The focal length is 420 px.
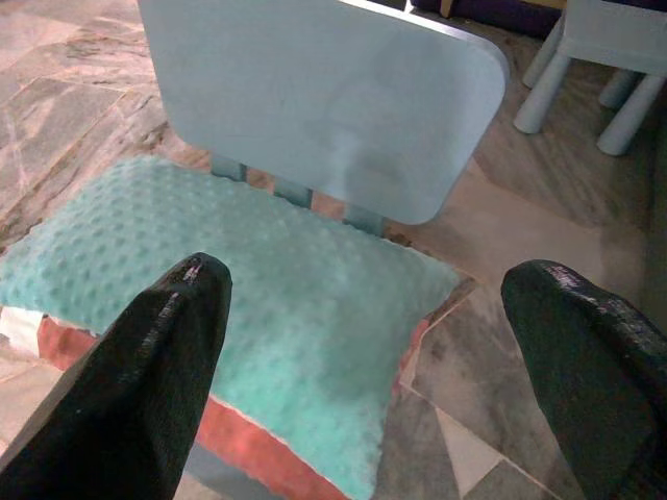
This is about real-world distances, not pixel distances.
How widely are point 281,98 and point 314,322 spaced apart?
0.746 feet

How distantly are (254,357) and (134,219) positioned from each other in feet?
0.663

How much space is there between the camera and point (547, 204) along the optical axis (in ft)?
3.780

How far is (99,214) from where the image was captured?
17.69 inches

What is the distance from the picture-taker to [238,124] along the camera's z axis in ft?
1.549

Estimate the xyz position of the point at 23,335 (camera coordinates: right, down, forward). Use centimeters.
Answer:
(-31.1, 9.0, 42.4)

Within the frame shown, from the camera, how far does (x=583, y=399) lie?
75mm

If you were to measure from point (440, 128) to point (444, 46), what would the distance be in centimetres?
6.8

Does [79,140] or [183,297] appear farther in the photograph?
[79,140]

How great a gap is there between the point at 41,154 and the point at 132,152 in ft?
0.838

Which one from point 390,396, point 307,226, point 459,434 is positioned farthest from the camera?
point 459,434

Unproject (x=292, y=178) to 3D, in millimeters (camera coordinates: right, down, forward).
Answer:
(-47, -78, 487)

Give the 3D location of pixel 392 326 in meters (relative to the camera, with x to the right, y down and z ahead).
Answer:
(0.052, 0.070, 0.372)

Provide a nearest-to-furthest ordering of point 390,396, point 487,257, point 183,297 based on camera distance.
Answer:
point 183,297 → point 390,396 → point 487,257

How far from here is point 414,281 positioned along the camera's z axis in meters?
0.411

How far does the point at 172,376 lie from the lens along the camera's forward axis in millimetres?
68

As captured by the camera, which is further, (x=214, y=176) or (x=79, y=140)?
(x=79, y=140)

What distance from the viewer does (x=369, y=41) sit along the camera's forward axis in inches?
14.30

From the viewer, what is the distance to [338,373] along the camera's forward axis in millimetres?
347

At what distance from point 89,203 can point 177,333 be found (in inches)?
18.46

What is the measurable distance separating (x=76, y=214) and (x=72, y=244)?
1.83 inches

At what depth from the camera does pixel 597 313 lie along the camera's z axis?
0.073 meters

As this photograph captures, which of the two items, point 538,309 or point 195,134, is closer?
point 538,309
